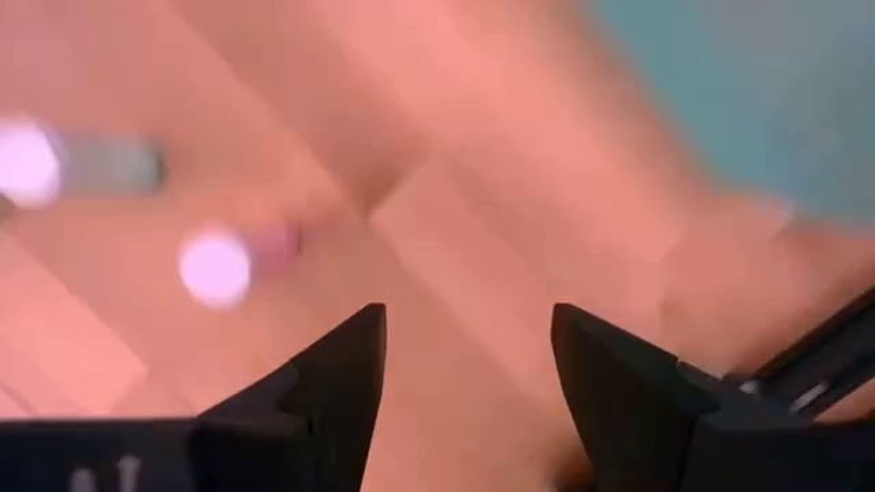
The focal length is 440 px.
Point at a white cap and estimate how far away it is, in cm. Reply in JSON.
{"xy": [213, 258], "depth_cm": 15.0}
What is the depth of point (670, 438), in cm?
6.7
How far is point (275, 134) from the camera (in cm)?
20.3
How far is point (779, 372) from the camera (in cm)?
20.7
